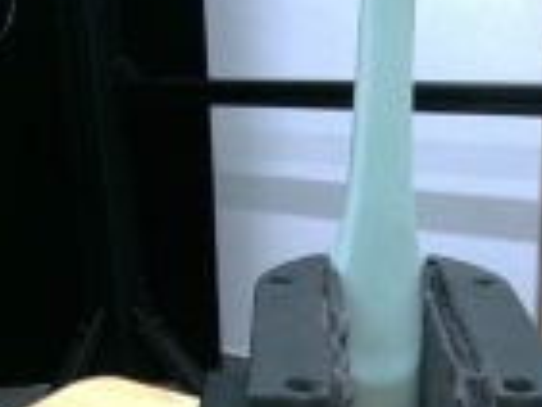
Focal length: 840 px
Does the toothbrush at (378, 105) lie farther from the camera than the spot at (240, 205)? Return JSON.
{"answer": false}
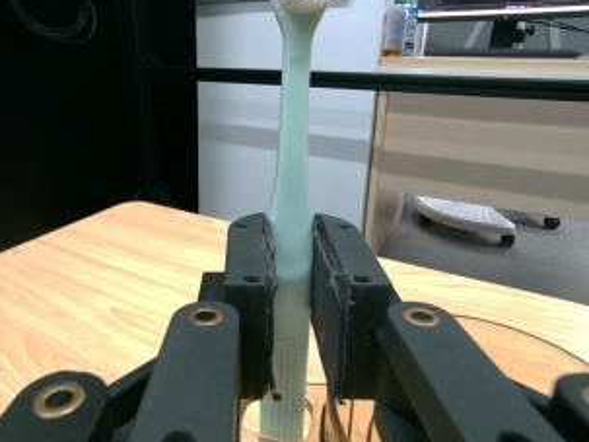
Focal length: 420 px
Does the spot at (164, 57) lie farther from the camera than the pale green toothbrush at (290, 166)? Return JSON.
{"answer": true}
